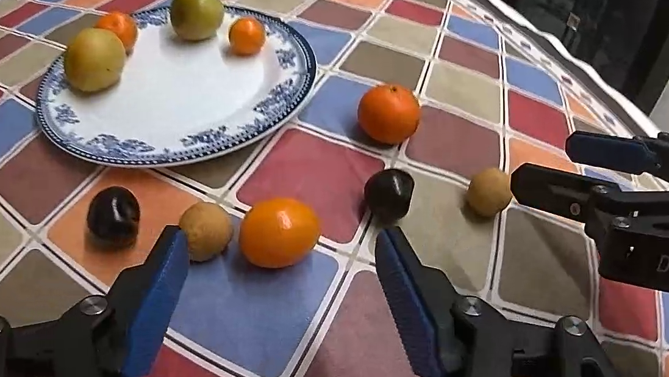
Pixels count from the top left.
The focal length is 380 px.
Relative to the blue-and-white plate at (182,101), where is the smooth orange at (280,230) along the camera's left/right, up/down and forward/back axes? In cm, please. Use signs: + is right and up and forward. 6.9, -6.5, -10.1
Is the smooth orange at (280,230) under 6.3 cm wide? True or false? true
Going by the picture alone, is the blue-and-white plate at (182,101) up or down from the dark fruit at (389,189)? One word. up
